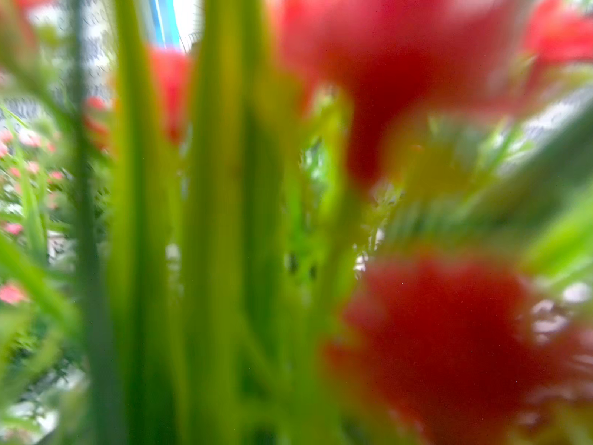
> How far away from the viewer does the spot at pixel 193,392 sit? Roughly is fine.
The spot at pixel 193,392 sits about 66 mm away.
> Camera distance of the spot at pixel 198,408? Roughly is fine.
Maybe 63 mm.
> What distance is the spot at pixel 385,413 from the camera at? Roughly is fine.
The spot at pixel 385,413 sits about 71 mm away.
> How far off is the spot at pixel 182,368 from whoever took this picture? Roughly is fine.
Estimated at 66 mm.
> How far back from the lens is the spot at pixel 202,424? Roughly is fine.
That's 62 mm.
> The spot at pixel 147,408 — depth? Roughly is fine.
67 mm, roughly.
> From the camera's point of view, is the spot at pixel 195,372 more than 80 mm away? Write 1 for yes and 0 for no.
0
